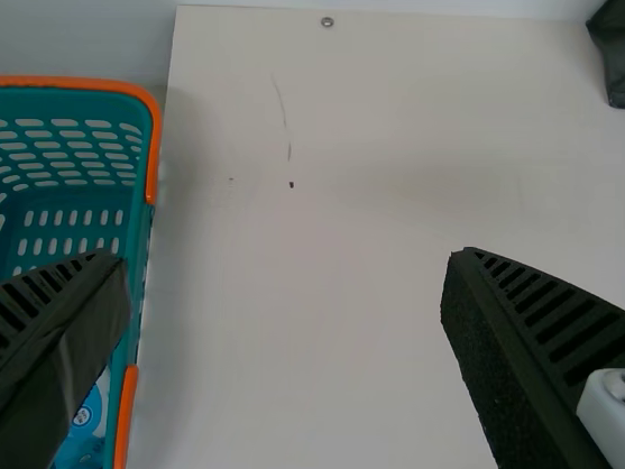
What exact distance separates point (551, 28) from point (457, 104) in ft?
0.57

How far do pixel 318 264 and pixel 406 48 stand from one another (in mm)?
273

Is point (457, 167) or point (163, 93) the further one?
point (163, 93)

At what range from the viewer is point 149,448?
0.34 metres

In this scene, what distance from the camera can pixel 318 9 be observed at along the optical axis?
19.65 inches

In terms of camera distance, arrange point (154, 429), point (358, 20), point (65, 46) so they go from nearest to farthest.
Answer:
point (154, 429), point (358, 20), point (65, 46)

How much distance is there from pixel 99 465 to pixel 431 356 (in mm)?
332

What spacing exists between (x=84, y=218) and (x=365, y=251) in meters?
0.37

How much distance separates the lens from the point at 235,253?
40.0 centimetres

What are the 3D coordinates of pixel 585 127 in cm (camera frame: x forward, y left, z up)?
(46.5, -29.6, 11.6)

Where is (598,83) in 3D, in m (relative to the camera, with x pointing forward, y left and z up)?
(0.486, -0.326, 0.172)

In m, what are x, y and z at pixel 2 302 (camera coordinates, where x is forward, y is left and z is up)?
(0.086, 0.061, -0.013)

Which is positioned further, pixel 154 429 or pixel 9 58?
pixel 9 58

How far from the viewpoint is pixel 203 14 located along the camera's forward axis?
0.49m

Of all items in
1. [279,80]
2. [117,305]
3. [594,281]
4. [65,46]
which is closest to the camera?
[117,305]

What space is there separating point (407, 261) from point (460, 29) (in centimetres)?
29.5

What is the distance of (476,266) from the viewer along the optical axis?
10.2 cm

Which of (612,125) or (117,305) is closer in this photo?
(117,305)

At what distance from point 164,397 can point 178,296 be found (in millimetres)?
82

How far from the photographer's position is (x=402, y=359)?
37.6cm

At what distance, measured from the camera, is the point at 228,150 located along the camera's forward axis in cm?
43.4

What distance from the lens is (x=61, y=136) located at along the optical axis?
45.7 centimetres

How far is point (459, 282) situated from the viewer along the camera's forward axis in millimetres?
103
